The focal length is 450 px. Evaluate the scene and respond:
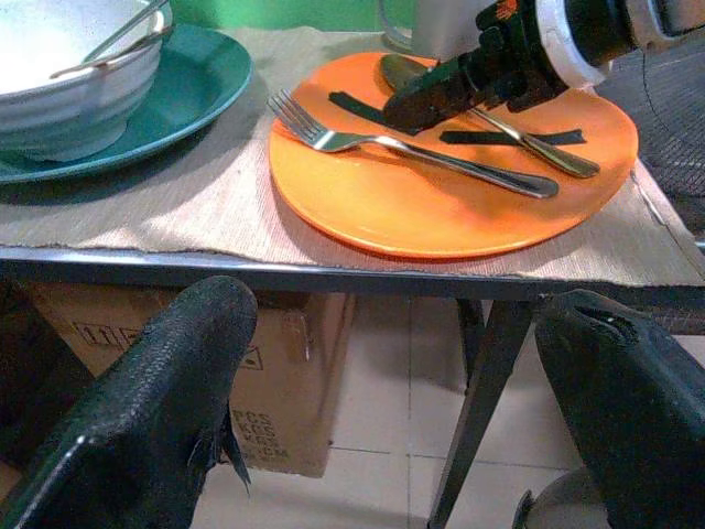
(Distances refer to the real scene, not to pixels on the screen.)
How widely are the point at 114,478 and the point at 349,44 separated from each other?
1.399ft

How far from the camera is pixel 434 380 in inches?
34.51

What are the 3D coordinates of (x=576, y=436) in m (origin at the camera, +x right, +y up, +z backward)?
(0.041, -0.032, -0.083)

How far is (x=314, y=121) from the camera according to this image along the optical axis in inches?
11.52

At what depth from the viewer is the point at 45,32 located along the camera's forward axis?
0.958 ft

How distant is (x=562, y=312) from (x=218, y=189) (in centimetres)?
22.4

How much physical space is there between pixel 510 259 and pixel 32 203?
26.6cm

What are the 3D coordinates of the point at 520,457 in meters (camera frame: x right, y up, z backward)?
(0.293, -0.349, -0.807)

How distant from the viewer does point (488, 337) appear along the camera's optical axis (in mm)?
360

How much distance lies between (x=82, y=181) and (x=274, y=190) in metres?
0.115

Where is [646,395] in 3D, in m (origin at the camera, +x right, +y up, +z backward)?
(0.043, -0.019, -0.066)

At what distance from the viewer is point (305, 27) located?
440 mm

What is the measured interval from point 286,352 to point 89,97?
0.350 metres

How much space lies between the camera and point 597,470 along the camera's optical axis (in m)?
0.076

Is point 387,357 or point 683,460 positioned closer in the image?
point 683,460

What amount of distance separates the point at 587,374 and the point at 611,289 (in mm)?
165

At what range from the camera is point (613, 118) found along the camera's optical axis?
0.300m

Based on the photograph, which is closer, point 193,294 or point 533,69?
point 193,294

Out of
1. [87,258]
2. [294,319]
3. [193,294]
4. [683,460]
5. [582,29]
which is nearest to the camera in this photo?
[683,460]

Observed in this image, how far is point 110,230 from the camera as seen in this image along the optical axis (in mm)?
243

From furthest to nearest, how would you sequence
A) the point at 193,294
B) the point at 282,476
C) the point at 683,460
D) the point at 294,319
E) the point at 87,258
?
the point at 282,476
the point at 294,319
the point at 87,258
the point at 193,294
the point at 683,460

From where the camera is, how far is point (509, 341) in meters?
0.340

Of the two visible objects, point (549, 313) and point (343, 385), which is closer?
point (549, 313)
